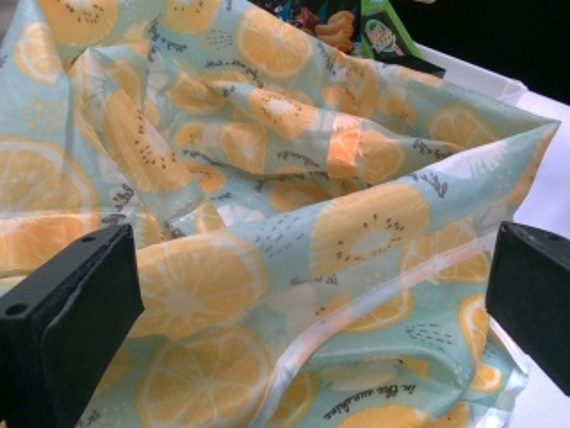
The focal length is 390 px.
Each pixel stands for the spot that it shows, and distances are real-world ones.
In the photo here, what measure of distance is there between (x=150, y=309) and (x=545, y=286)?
0.09 metres

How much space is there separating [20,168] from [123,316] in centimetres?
6.5

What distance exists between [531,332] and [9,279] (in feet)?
0.41

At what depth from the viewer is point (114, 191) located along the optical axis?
0.13 metres

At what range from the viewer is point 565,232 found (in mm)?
327

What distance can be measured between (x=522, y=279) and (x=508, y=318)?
0.038ft

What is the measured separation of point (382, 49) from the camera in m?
0.46

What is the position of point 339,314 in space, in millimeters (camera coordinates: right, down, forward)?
(19, 36, 140)

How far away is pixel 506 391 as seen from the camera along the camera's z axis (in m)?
0.20

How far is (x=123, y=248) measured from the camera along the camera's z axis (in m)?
0.08

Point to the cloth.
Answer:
(253, 161)

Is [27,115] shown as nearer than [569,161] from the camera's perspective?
Yes

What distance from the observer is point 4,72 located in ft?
0.39

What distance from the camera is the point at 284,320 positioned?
13.4 centimetres

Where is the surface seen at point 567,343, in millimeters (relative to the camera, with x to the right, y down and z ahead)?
(51, 23, 71)

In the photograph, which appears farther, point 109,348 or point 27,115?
point 27,115

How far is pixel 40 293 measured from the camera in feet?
0.19

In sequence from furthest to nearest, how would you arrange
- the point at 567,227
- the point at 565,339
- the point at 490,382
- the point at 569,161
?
1. the point at 569,161
2. the point at 567,227
3. the point at 490,382
4. the point at 565,339
